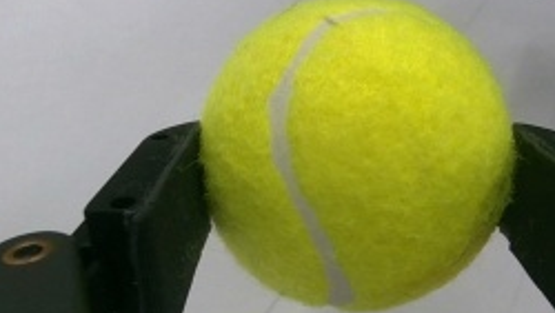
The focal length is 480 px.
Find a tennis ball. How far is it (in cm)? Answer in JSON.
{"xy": [358, 140], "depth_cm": 6.9}
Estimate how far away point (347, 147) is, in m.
0.07
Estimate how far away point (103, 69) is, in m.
0.27
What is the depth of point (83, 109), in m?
0.25
